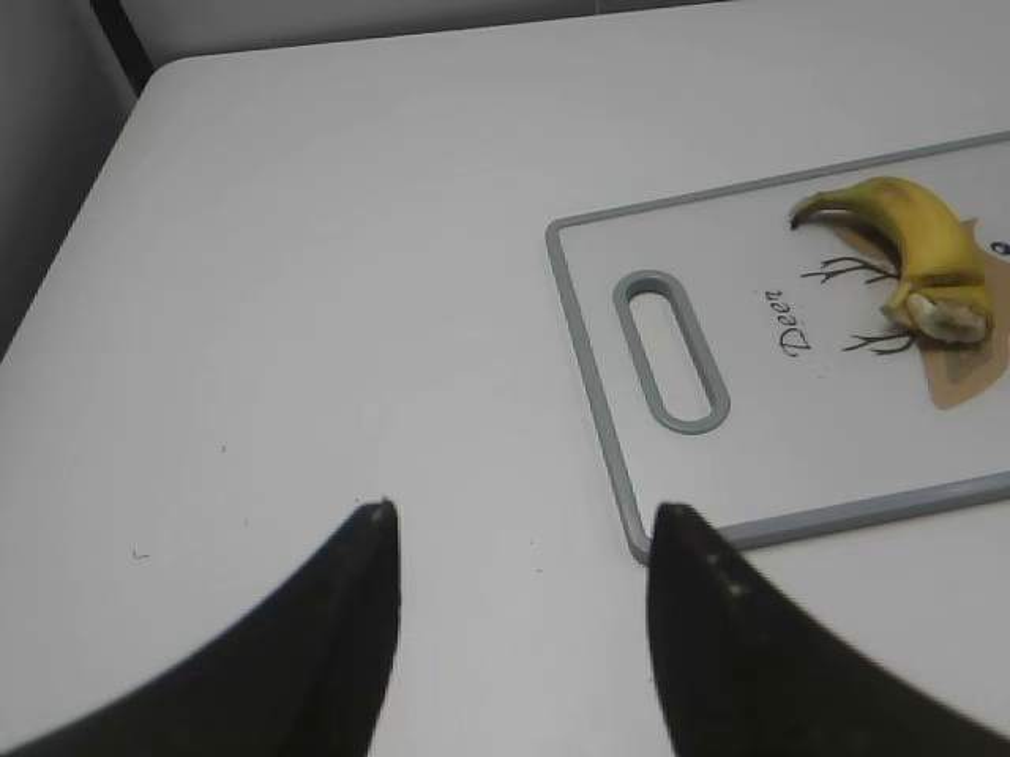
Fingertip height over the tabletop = 22.2 centimetres
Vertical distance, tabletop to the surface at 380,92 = 0.0 centimetres
